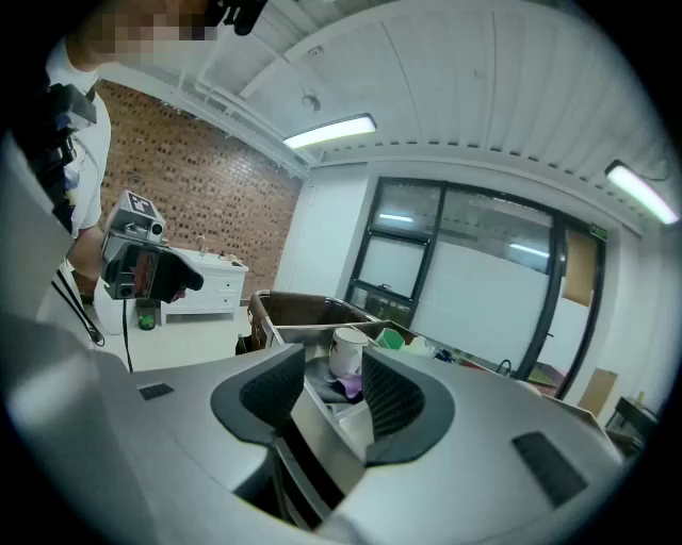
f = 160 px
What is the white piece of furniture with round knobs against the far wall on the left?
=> A chest of drawers
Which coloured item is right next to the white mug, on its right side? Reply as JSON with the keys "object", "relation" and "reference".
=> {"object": "green item", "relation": "next to", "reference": "white mug"}
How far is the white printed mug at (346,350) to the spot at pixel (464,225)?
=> 2.25 m or so.
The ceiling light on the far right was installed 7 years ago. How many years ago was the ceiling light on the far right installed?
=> The ceiling light on the far right was installed 7 years ago.
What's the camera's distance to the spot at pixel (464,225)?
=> 1.72 m, roughly.
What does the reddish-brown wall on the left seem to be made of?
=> Brick
